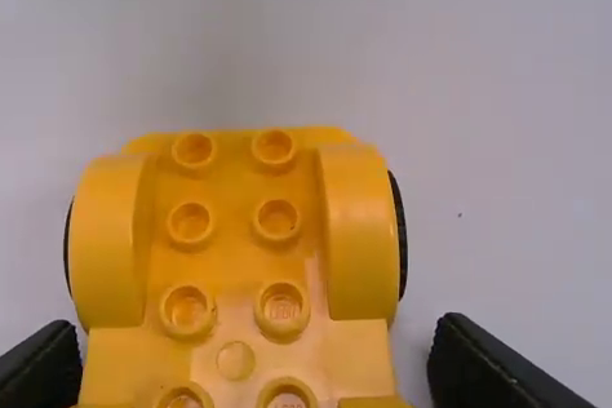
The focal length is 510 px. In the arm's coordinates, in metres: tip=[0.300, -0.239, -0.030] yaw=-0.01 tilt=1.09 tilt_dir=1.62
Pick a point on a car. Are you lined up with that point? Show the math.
Car: at (233, 280)
Where the gripper would land if lowered straight down: (256, 345)
Error right in the picture ~ -0.001 m
Error up in the picture ~ 0.004 m
Picture right, in the arm's axes = (cos(yaw), sin(yaw)) = (cos(-0.01), sin(-0.01)) = (1.000, -0.010)
Picture up, in the arm's axes = (-sin(yaw), cos(yaw)) = (0.010, 1.000)
Move = error right * picture right + error up * picture up = -0.001 * (1.000, -0.010) + 0.004 * (0.010, 1.000) = (-0.001, 0.004) m
New position = tip + move = (0.300, -0.239) + (-0.001, 0.004) = (0.299, -0.235) m
Distance to move = sqrt((-0.001)**2 + 0.004**2) = 0.004 m
Lined up (within 0.02 m)? 0.004 < 0.02, so yes
